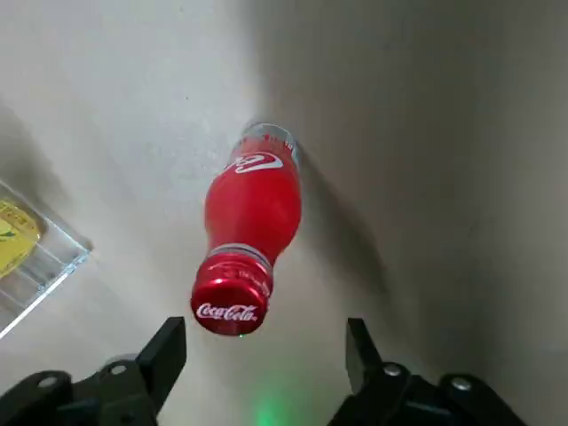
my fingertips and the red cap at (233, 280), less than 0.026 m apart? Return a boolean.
False
